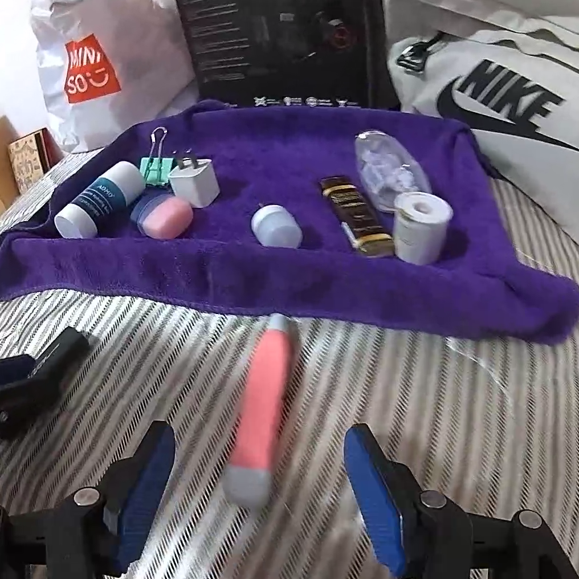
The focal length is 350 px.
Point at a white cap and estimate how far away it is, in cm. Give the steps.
Position in the image: (274, 228)
Opposite edges: (251, 224), (299, 227)
Size in pixels = sqrt((299 - 251)^2 + (227 - 224)^2) = 48 px
True size: about 2.7 cm
Depth = focal length * true size / size in pixels = 350 * 2.7 / 48 = 19.7 cm
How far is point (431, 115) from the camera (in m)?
0.24
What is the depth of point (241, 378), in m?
0.16
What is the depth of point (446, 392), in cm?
13.7
